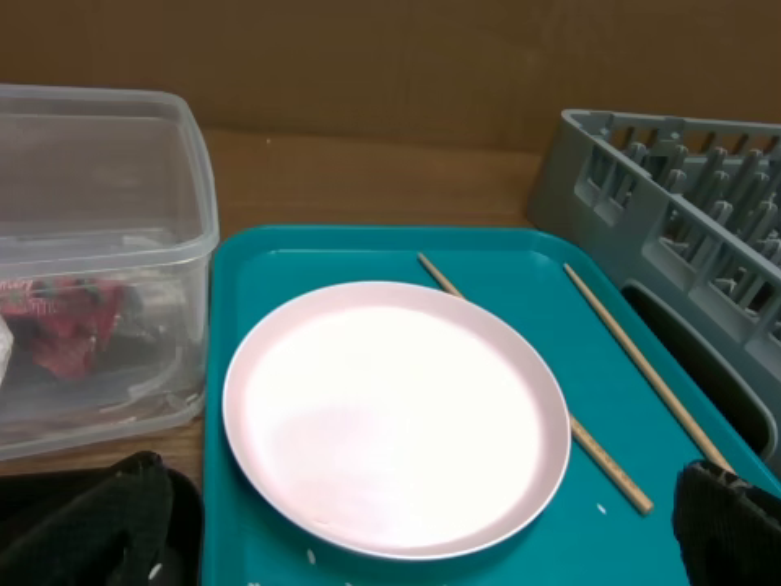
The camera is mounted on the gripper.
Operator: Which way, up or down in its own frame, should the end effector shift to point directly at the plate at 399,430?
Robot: down
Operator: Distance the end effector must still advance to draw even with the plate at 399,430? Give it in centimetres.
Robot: about 15 cm
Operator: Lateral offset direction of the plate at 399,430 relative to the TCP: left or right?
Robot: left
